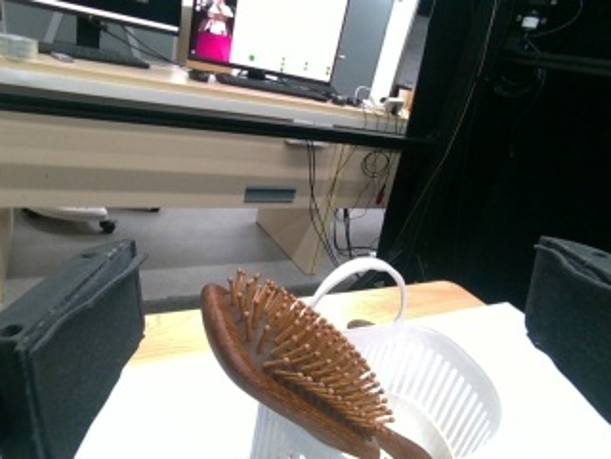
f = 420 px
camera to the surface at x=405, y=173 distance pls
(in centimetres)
Depth: 147.8 centimetres.
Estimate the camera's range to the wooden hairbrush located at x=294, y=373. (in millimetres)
182 millimetres, roughly.
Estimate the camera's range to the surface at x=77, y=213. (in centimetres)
It's about 170.0 centimetres away.
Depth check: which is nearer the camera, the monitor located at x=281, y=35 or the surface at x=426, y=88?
The surface at x=426, y=88 is nearer.
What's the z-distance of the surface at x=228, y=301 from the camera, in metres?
It's 0.194 metres away.
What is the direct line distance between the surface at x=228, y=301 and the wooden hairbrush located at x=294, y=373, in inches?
1.8 inches
